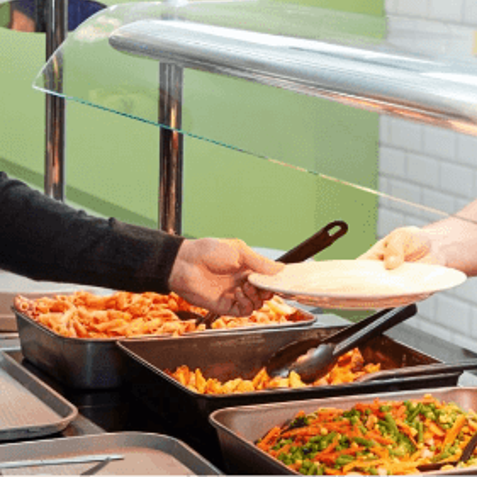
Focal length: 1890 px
Q: How much distance separates the camera from the stainless steel food tray located at (248, 365) in feet?
A: 8.2ft
Q: I want to know how far the white plate located at (359, 284) is from the camera. Measure in feet.
A: 7.3ft
Q: How far off is the metal food container located at (467, 398) from whoever took this picture in feet?
A: 7.6ft
Q: How far off is the metal food container located at (467, 398) from the stainless steel food tray located at (248, 365) in feet?
A: 1.1ft
Q: Is the point at (306, 121) in excess of 4.8ft from the lens? Yes or no?
A: Yes
Q: Find the distance between the point at (141, 272) and the camera. Measure in feet.
A: 8.3ft
Q: What's the camera's distance to the point at (31, 350) in feet?
A: 8.5ft
